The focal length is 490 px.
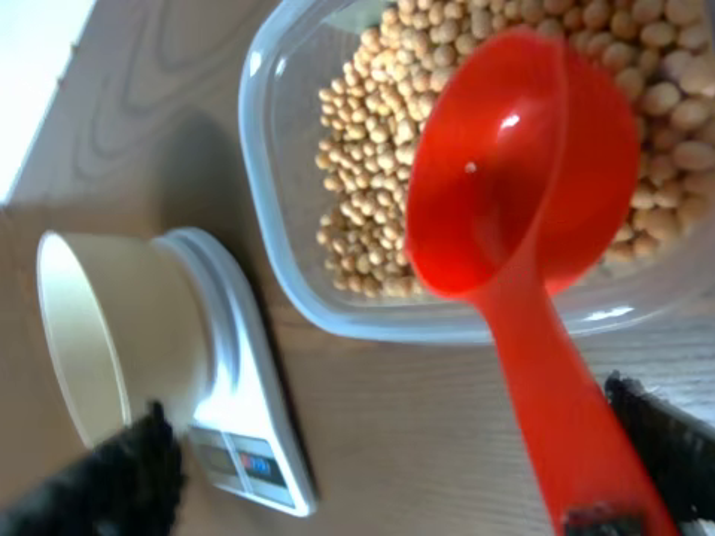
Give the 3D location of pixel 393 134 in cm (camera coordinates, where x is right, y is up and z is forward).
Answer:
(1.4, 4.9, 17.7)

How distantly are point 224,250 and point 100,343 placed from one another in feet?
0.48

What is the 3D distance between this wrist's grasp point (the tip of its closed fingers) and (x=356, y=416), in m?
0.20

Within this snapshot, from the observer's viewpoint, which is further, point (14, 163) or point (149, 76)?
point (14, 163)

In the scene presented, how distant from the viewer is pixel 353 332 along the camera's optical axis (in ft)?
0.55

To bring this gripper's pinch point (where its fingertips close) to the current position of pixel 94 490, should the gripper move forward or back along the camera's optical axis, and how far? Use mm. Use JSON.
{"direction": "back", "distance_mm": 24}

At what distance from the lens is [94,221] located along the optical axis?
0.58 meters

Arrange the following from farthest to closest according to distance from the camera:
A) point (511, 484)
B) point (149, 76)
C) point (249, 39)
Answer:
1. point (149, 76)
2. point (249, 39)
3. point (511, 484)

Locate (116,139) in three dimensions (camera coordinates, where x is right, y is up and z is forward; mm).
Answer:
(-233, 125, 475)

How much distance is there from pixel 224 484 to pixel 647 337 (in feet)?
1.22

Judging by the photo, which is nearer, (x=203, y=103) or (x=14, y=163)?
(x=203, y=103)

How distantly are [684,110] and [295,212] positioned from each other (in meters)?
0.13

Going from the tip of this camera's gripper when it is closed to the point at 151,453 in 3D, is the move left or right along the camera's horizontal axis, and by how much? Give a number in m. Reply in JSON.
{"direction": "left", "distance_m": 0.040}

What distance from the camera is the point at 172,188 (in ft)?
1.35

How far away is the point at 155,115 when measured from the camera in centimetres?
40.3

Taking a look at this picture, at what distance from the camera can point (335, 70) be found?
182mm

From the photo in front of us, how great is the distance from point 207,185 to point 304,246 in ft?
0.68

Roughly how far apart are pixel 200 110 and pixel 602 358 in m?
0.31

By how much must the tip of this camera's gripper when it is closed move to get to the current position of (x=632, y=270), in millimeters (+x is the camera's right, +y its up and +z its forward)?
(61, 34, 14)

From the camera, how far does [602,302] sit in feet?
0.36

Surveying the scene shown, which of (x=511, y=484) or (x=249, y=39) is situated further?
(x=249, y=39)

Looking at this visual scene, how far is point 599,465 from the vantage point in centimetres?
6.7

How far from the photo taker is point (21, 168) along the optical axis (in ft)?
2.60

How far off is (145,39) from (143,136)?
0.262 ft

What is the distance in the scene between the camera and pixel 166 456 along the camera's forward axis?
0.09 meters

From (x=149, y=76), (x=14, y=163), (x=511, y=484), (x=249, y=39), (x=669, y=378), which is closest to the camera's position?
(x=669, y=378)

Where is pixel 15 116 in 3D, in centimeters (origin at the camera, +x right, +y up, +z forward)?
(-43.6, 19.3, 62.7)
